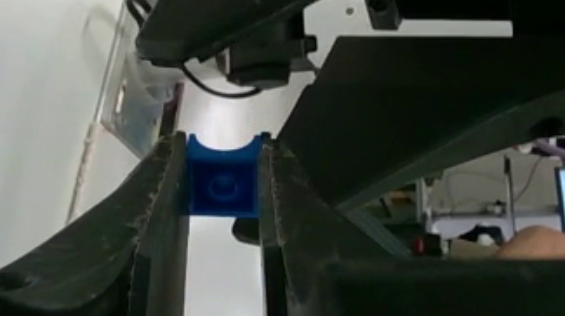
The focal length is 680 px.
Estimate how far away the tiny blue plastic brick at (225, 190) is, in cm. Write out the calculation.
Physical span ≈ 1.4 cm
Endpoints: (225, 151), (225, 216)
Span in pixels = 216 − 151 = 65 px
Depth = focal length × physical span ÷ span in pixels = 680 × 1.4 ÷ 65 = 14.6 cm
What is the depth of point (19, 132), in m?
0.458
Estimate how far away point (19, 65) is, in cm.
46.5
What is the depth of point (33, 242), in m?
0.461
